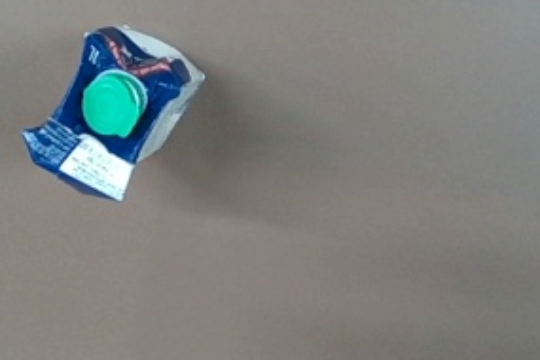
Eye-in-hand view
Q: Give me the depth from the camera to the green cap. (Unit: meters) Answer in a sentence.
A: It's about 0.39 metres away.
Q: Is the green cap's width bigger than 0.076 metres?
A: No.
